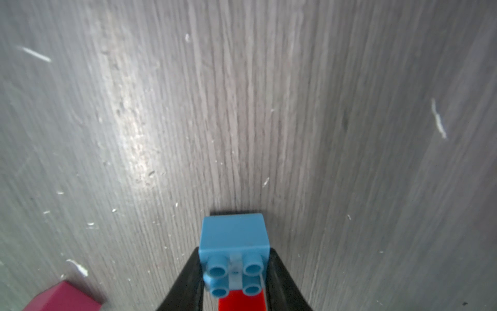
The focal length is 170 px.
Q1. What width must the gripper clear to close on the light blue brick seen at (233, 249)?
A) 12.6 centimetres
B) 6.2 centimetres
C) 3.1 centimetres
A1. C) 3.1 centimetres

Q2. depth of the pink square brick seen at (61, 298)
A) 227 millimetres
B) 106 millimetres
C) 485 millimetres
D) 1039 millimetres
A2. B) 106 millimetres

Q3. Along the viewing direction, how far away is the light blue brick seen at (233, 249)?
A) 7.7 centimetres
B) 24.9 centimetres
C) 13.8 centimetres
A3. A) 7.7 centimetres

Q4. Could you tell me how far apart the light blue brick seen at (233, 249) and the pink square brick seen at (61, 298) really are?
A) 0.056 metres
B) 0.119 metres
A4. B) 0.119 metres

